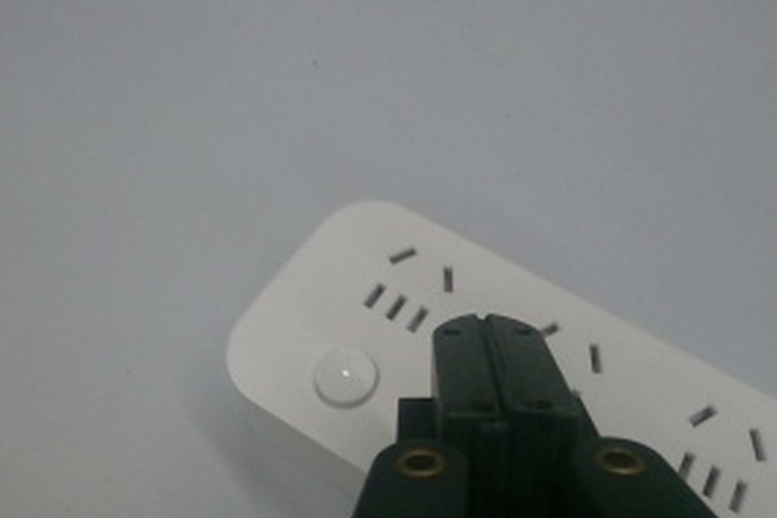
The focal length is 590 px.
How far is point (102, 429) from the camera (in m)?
0.161
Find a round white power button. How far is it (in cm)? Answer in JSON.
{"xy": [344, 377], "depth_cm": 13.7}
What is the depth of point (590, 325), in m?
0.148
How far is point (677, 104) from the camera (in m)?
0.234
